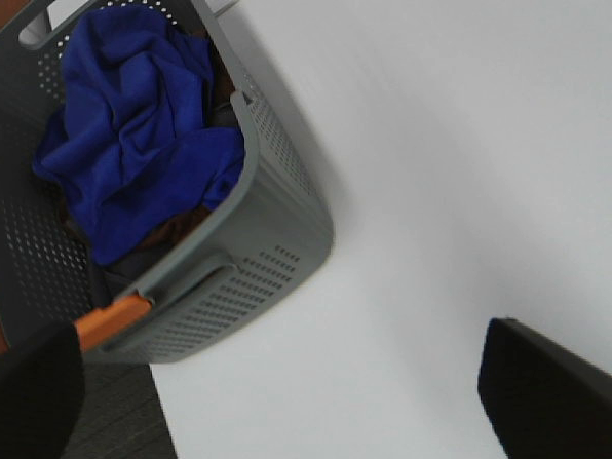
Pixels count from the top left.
lateral correction for the basket near column 20, row 267: Left
required lateral move for the blue towel near column 129, row 149: Left
the blue towel near column 129, row 149 camera range: 51.2 cm
fingertips to the basket near column 20, row 267 along approach axis: 31.1 cm
